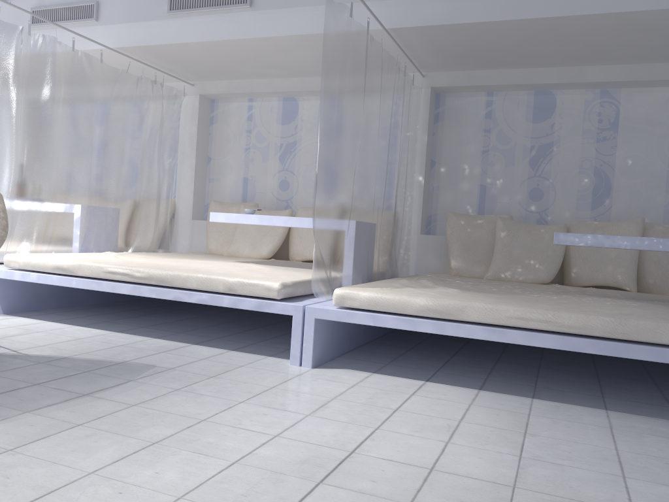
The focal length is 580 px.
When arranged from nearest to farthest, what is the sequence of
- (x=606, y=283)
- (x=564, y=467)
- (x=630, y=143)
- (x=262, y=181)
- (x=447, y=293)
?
(x=564, y=467) < (x=447, y=293) < (x=606, y=283) < (x=630, y=143) < (x=262, y=181)

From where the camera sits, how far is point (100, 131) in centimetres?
449

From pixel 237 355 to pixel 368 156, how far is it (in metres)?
1.42

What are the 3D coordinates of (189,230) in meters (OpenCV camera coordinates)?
(-1.37, -0.19, 5.49)

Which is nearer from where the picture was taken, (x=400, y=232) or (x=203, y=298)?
(x=203, y=298)

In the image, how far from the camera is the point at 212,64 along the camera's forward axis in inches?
190

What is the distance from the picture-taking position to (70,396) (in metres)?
2.12

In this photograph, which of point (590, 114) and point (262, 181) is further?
point (262, 181)

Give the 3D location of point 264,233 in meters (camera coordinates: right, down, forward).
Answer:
(-0.60, -0.15, 4.95)

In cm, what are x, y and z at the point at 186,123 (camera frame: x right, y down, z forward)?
(-140, -121, 550)

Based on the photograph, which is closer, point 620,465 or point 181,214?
point 620,465

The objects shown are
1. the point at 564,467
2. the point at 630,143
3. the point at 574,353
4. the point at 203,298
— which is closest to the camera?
the point at 564,467

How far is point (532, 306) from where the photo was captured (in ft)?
8.28

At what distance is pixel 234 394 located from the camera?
229 cm

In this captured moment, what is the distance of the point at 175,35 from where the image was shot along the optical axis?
4337 mm

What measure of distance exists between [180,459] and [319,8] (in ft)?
10.5

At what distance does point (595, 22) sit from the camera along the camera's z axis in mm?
3402

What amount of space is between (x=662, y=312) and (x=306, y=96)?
3.59 metres

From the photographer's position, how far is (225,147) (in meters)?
5.57

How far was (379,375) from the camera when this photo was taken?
2.76 meters

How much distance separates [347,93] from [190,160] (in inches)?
106

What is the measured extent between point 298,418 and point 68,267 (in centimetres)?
202

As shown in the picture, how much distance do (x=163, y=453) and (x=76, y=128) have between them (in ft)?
10.8
